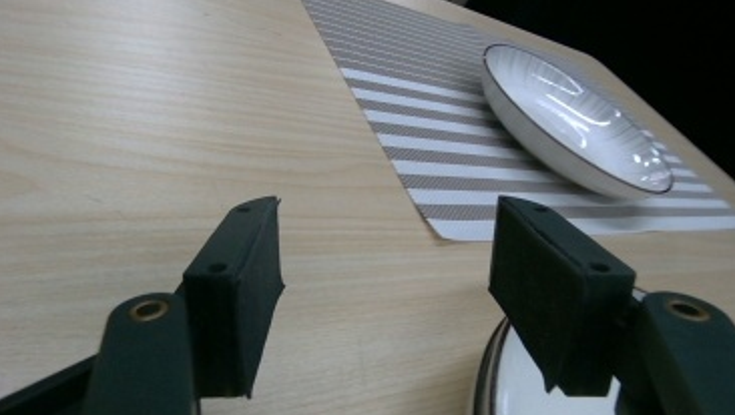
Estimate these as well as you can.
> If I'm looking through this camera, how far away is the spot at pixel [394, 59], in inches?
13.9 in
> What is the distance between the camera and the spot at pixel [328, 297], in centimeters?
16.9 cm
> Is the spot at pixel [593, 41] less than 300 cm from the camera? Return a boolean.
true
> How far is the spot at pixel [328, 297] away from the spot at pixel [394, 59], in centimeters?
24.3 cm
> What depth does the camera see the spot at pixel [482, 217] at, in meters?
0.255 m
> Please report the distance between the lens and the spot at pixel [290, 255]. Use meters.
0.174 m
